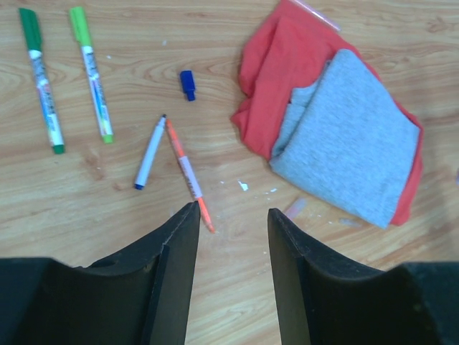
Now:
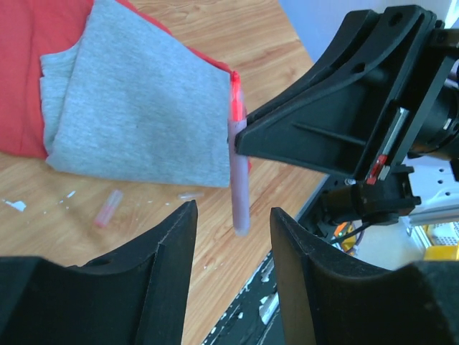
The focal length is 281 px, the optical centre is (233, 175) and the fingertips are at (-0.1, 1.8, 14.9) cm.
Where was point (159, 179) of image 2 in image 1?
[336, 202]
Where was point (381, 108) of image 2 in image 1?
out of view
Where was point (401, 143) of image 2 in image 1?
out of view
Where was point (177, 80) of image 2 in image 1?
[377, 127]
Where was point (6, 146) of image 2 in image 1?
[253, 145]
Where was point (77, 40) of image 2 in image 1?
[316, 79]
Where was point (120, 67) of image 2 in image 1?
[340, 107]
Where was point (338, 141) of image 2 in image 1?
out of view
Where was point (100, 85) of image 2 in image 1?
[323, 118]
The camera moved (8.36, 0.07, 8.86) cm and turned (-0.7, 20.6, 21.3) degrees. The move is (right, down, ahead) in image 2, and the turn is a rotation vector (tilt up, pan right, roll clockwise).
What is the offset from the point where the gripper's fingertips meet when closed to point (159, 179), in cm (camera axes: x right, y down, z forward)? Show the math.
In image 1: (336, 202)
Lens distortion: small
Corrected for the turn = (336, 202) rotated by (0.7, -20.6, -21.3) degrees = (235, 178)
Shift in x = 235 - 159 = 76 px
Pixels from centre = 235 - 233 = 2 px
Depth = (focal length * move right - pixels from centre * move ahead) / shift = (281 * 8.36 - 2 * 8.86) / 76 = (2349.16 - 17.72) / 76 = 2331.44 / 76 = 30.7 cm
Right of the camera = (x - centre x) * depth / focal length = (159 - 233) * 30.7 / 281 = -8.1 cm
Down from the camera = (y - centre y) * depth / focal length = (179 - 175) * 30.7 / 281 = 0.4 cm
Offset = (right, down, depth) - fingertips = (-8.1, 0.4, 30.7) - (-0.1, 1.8, 14.9) = (-8.0, -1.4, 15.8) cm
Would the fingertips close on that exact spot? no
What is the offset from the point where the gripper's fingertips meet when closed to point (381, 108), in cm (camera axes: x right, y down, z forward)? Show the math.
In image 1: out of view, so can't triangulate
Depth by eye: about 16.1 cm
Right of the camera = (x - centre x) * depth / focal length = (381 - 233) * 16.1 / 281 = 8.5 cm
Down from the camera = (y - centre y) * depth / focal length = (108 - 175) * 16.1 / 281 = -3.8 cm
Offset = (right, down, depth) - fingertips = (8.5, -3.8, 16.1) - (-0.1, 1.8, 14.9) = (8.6, -5.6, 1.2) cm
Would the fingertips close on that exact spot? no
